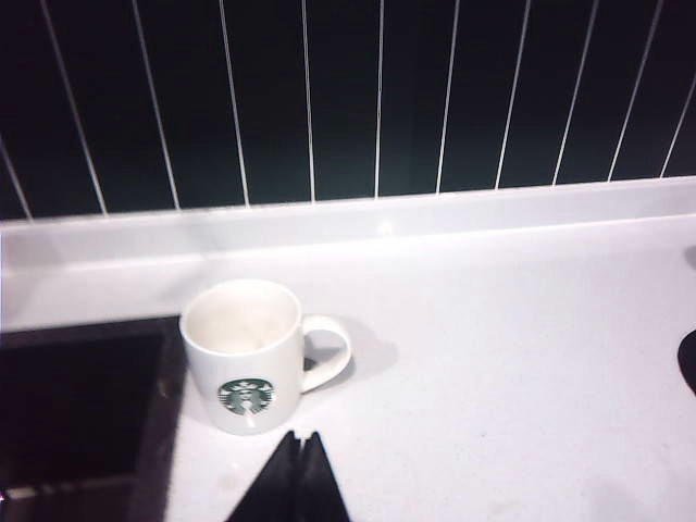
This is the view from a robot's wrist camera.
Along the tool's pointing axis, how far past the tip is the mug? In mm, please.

about 185 mm

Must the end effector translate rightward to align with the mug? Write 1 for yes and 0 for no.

0

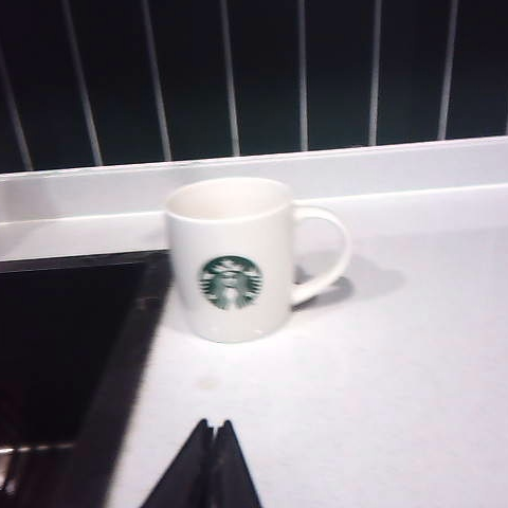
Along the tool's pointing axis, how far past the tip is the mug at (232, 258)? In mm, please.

about 183 mm

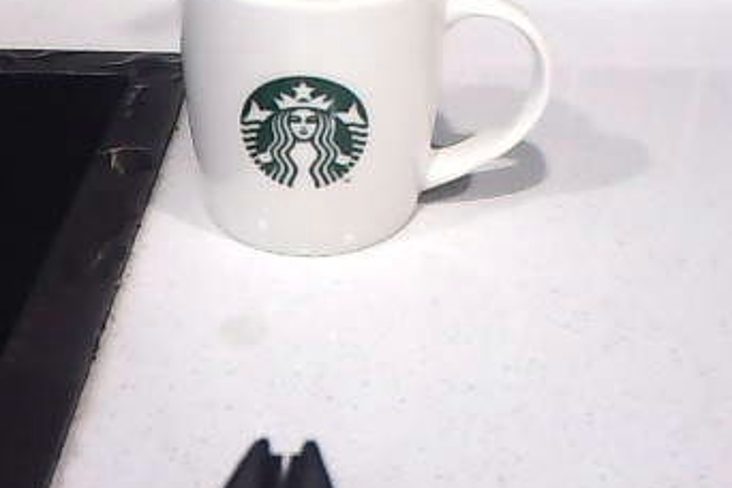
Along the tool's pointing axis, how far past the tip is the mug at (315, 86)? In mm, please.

about 185 mm

